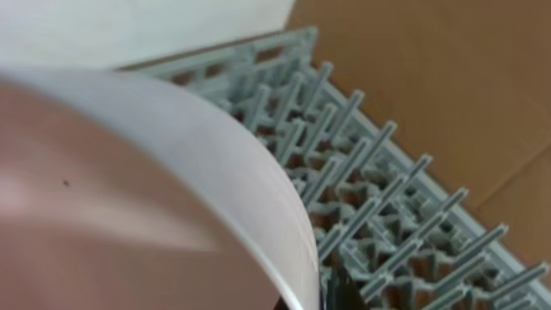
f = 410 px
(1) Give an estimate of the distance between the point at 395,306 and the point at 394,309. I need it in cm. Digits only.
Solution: 0.9
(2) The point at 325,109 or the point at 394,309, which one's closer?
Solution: point at 394,309
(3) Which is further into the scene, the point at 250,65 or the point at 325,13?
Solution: point at 325,13
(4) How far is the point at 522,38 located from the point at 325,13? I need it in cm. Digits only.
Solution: 27.2
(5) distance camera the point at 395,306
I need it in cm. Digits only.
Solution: 39.9
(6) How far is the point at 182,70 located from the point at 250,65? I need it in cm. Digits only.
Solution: 9.0
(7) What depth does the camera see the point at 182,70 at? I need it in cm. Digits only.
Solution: 41.8
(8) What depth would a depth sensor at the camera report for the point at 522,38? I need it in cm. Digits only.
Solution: 42.7
